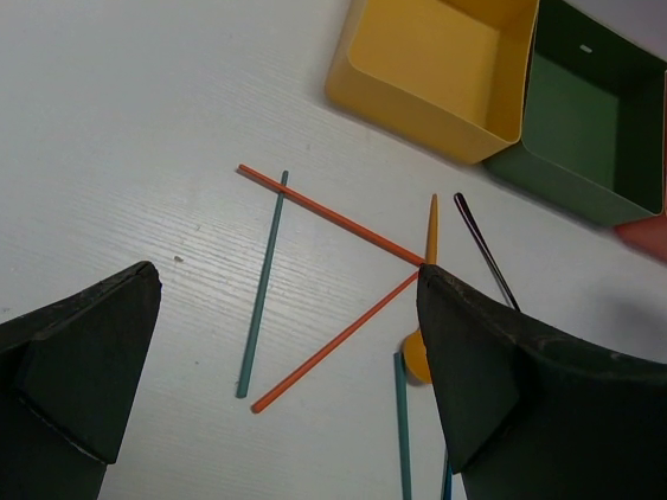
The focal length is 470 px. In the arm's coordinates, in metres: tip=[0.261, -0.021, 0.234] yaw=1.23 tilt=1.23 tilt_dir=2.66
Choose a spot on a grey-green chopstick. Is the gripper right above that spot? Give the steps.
Grey-green chopstick: pixel (262, 288)
Where the gripper would land: (192, 331)
Gap right in the picture ≈ 0.051 m
Gap up in the picture ≈ 0.035 m
Picture right, in the arm's axes = (cos(yaw), sin(yaw)) = (cos(1.23), sin(1.23)) = (0.334, 0.942)
Picture up, in the arm's axes = (-sin(yaw), cos(yaw)) = (-0.942, 0.334)
Move = gap right × picture right + gap up × picture up = 0.051 × (0.334, 0.942) + 0.035 × (-0.942, 0.334) = (-0.016, 0.060) m
New position = tip + move = (0.261, -0.021) + (-0.016, 0.060) = (0.245, 0.039) m
Length of the move = √((-0.016)² + 0.060²) = 0.062 m
Lined up (within 0.02 m)? 0.062 ≥ 0.02, so no
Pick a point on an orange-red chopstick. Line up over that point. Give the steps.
Orange-red chopstick: pixel (329, 215)
Where the gripper would land: (192, 331)
Gap right in the picture ≈ 0.108 m
Gap up in the picture ≈ 0.102 m
Picture right, in the arm's axes = (cos(yaw), sin(yaw)) = (cos(1.23), sin(1.23)) = (0.334, 0.942)
Picture up, in the arm's axes = (-sin(yaw), cos(yaw)) = (-0.942, 0.334)
Move = gap right × picture right + gap up × picture up = 0.108 × (0.334, 0.942) + 0.102 × (-0.942, 0.334) = (-0.060, 0.136) m
New position = tip + move = (0.261, -0.021) + (-0.060, 0.136) = (0.201, 0.115) m
Length of the move = √((-0.060)² + 0.136²) = 0.149 m
Already lined up (within 0.02 m)? 0.149 ≥ 0.02, so no
